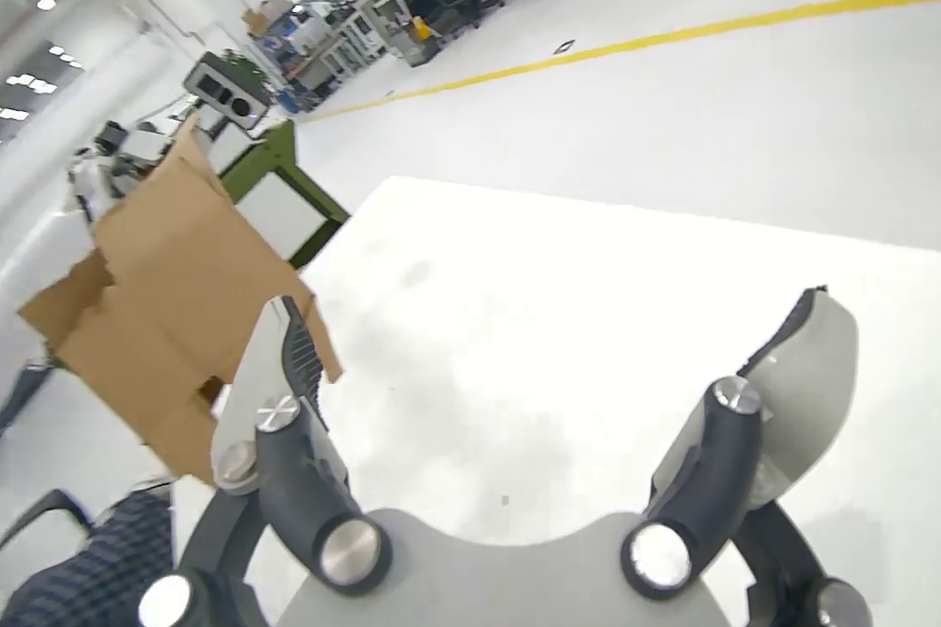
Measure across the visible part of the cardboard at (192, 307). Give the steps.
Physical span ≈ 14.1 cm
Edges: (94, 391), (268, 244)
Span in the image = √((268 - 94)² + (391 - 244)²) = 228 px
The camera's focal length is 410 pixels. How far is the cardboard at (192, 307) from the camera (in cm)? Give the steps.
Depth = focal length · physical span / span in the image = 410 · 14.1 / 228 = 25.4 cm
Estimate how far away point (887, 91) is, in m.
1.037
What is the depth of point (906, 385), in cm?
19.2
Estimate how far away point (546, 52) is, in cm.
246.4
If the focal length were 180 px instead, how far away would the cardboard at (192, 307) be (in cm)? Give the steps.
Depth = focal length · physical span / span in the image = 180 · 14.1 / 228 = 11.1 cm
